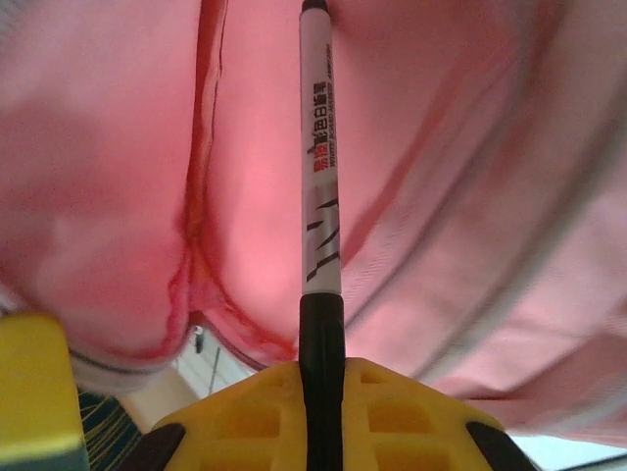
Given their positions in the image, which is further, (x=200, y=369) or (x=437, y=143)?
(x=200, y=369)

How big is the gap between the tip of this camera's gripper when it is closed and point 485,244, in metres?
0.073

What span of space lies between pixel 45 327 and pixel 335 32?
128 millimetres

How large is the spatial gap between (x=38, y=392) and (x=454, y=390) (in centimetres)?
15.2

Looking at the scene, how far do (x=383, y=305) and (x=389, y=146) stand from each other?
0.068 meters

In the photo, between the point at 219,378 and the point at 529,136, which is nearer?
the point at 529,136

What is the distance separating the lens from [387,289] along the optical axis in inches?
6.35

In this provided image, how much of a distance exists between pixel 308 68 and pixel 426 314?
0.101m

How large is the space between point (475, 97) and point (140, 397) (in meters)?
0.910

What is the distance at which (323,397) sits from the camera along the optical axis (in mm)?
78

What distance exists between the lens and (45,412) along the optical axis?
104mm

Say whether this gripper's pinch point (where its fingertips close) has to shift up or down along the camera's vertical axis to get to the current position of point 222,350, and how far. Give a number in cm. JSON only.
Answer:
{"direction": "down", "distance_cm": 12.6}

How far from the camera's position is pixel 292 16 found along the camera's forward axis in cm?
13.9

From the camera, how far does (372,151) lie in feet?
0.468

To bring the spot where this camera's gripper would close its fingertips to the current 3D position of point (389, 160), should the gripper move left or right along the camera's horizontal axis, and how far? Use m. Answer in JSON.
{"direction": "right", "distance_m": 0.026}

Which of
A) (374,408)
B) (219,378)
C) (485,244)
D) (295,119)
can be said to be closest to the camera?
(374,408)

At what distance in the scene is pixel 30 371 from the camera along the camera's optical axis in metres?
0.106

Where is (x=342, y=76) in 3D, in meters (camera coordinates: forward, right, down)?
(0.134, 0.010, -0.057)

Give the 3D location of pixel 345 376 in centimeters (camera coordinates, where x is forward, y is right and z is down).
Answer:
(8.2, 0.7, 2.9)

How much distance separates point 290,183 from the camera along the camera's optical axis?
17.9 cm

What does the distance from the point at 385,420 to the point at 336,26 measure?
0.117 meters

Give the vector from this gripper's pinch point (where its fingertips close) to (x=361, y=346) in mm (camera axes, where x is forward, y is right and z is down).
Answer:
(93, 21, 17)

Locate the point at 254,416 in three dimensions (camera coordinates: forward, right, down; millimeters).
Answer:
(70, -11, 32)

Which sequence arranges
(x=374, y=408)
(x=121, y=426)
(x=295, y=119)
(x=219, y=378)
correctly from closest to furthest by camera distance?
1. (x=374, y=408)
2. (x=295, y=119)
3. (x=219, y=378)
4. (x=121, y=426)

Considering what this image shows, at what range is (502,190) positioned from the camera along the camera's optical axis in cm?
12.0

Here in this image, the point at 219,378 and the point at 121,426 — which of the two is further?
the point at 121,426

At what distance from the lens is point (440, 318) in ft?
0.494
